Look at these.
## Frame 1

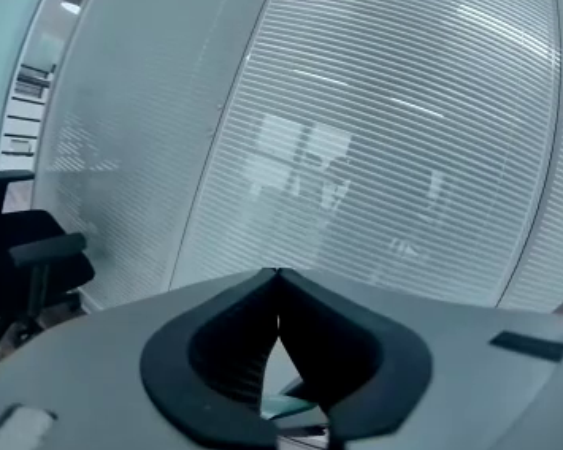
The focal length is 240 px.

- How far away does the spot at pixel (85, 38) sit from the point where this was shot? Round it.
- 77 cm
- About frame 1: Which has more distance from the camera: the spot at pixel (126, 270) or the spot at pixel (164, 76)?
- The spot at pixel (126, 270)
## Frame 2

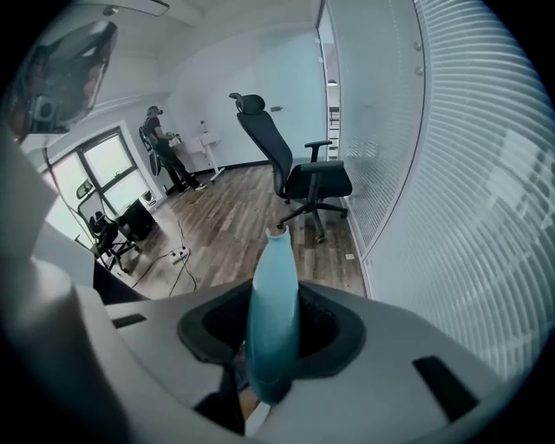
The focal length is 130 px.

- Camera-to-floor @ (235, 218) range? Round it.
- 153 cm
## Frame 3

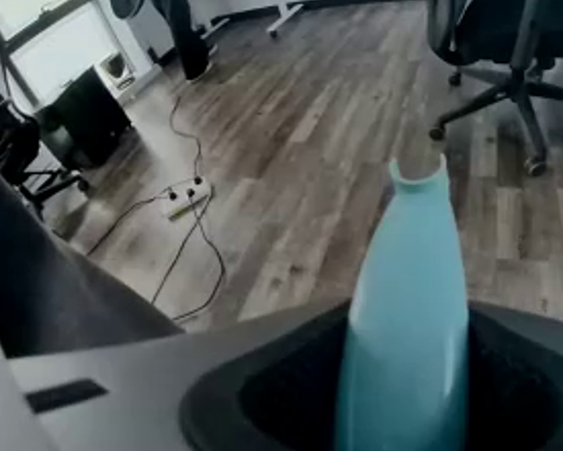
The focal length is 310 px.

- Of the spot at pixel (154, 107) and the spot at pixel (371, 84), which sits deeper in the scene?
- The spot at pixel (154, 107)
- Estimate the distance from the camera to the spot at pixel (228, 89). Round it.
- 206 cm
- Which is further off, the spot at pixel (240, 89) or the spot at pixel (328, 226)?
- The spot at pixel (240, 89)
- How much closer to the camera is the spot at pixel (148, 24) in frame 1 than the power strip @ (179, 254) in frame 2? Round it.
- 45 cm
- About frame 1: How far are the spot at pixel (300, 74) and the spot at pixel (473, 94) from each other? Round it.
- 55 cm
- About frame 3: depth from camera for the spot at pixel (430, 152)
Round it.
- 103 cm
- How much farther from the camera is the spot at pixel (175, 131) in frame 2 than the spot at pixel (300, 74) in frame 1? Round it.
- 164 cm
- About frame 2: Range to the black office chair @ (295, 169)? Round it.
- 118 cm
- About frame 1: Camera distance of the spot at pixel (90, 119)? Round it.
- 86 cm
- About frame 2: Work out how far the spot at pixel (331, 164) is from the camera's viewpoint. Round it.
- 66 cm
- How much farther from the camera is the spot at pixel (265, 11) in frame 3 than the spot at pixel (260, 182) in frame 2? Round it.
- 75 cm
